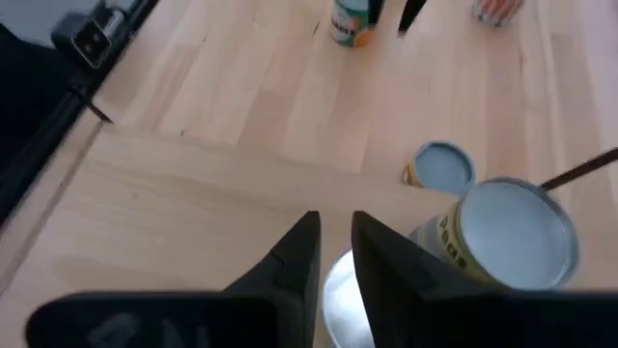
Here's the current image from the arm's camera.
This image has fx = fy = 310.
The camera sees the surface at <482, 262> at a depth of 172 millimetres.
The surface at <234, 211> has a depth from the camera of 275 millimetres.
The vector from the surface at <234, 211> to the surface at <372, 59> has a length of 277 millimetres.
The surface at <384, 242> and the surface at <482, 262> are 125 millimetres apart.
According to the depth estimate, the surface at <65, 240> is 256 millimetres from the camera.
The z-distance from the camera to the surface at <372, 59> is 416 millimetres.
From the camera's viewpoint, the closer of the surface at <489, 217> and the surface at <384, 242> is the surface at <384, 242>.
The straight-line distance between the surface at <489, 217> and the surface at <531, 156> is 242 millimetres.
